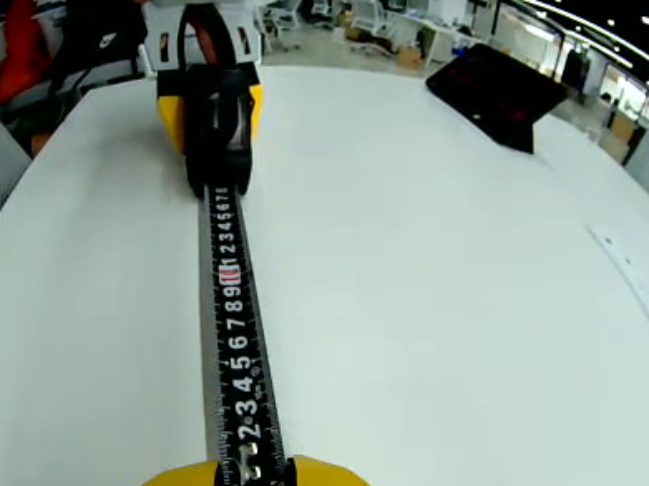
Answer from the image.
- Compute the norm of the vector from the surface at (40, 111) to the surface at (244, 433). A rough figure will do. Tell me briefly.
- The surface at (40, 111) and the surface at (244, 433) sit about 123 cm from each other.
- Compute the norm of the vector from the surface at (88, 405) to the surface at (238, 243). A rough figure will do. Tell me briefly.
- The surface at (88, 405) and the surface at (238, 243) sit about 11 cm from each other.
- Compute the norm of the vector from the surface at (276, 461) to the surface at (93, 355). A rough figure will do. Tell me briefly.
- The surface at (276, 461) and the surface at (93, 355) sit about 10 cm from each other.
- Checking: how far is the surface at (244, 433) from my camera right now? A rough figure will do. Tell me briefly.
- The surface at (244, 433) is at a depth of 11 cm.
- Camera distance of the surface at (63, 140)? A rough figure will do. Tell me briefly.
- From the viewpoint of this photo, the surface at (63, 140) is 30 cm away.
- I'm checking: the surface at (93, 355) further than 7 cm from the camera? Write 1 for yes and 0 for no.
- 1
